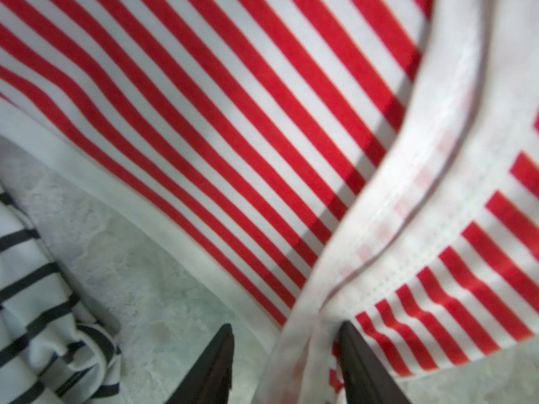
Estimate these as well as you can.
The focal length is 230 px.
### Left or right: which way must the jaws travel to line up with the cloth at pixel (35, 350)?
left

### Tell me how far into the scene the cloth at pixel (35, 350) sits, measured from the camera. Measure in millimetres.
about 101 millimetres

